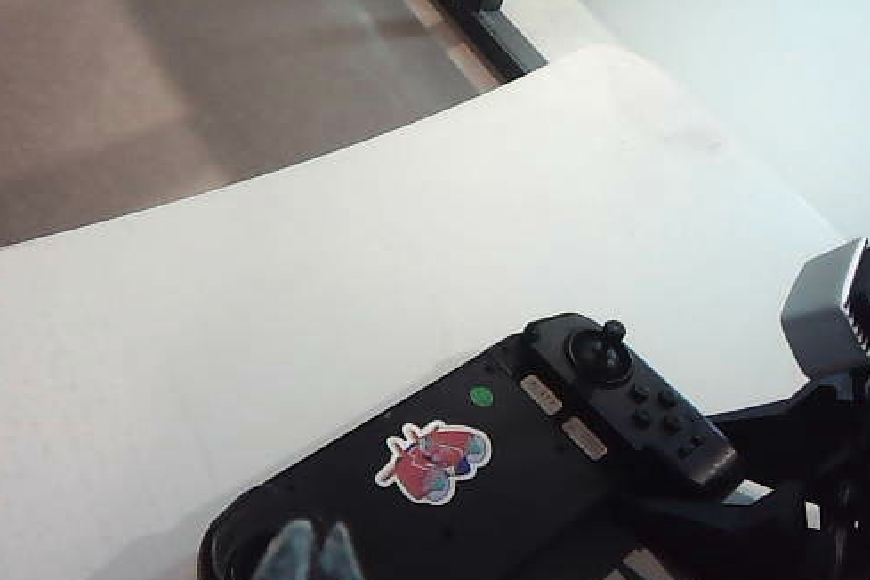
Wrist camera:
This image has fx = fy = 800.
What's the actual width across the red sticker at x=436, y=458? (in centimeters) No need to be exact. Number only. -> 4
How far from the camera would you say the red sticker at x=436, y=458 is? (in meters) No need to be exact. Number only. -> 0.32
